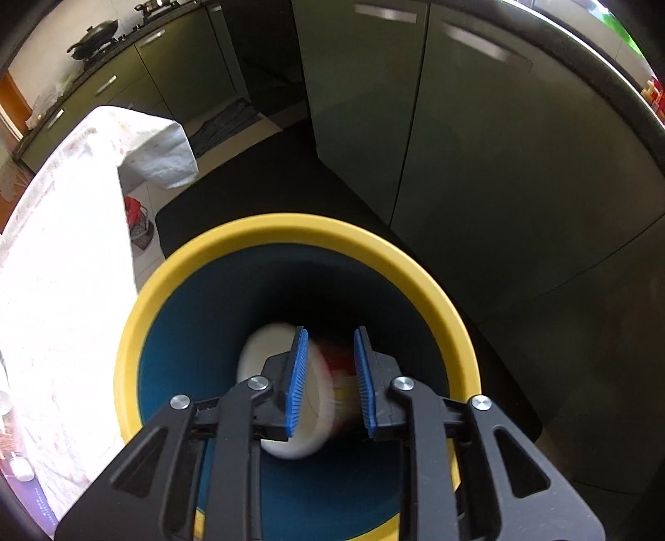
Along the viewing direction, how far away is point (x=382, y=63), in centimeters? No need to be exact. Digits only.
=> 34
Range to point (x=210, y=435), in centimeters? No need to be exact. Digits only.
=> 6
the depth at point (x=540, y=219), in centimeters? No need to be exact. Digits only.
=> 29
